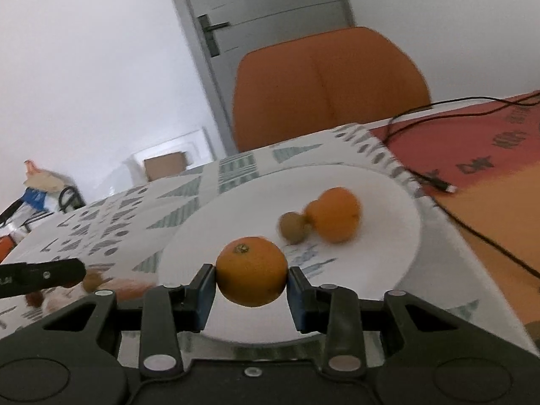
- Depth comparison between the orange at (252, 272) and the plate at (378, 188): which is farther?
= plate
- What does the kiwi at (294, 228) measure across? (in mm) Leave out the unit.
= 26
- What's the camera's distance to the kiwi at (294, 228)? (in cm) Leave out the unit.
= 25.6
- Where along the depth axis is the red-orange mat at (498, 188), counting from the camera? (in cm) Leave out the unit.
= 24.5
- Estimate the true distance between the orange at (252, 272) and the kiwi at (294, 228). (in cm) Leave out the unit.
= 14.0
